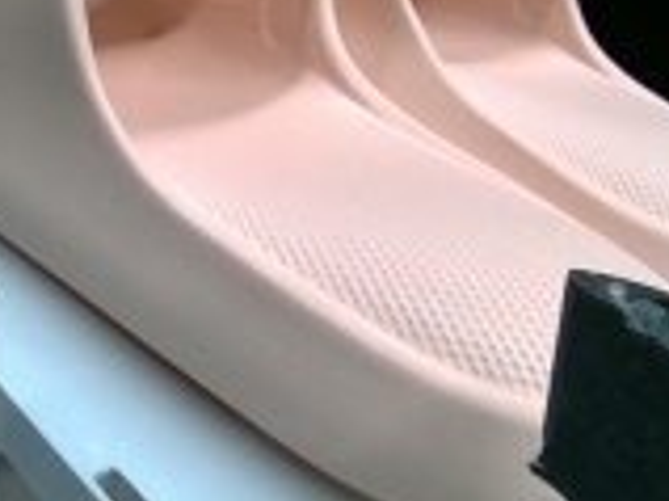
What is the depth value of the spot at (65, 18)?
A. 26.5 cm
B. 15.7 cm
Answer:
B.
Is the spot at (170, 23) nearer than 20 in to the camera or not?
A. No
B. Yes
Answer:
B.
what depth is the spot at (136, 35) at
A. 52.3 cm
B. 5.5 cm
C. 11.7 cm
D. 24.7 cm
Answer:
D.
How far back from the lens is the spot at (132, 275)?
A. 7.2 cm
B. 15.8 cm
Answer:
B.
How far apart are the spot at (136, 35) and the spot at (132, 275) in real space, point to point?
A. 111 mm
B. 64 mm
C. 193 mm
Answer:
A.
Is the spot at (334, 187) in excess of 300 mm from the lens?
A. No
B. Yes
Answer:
A.
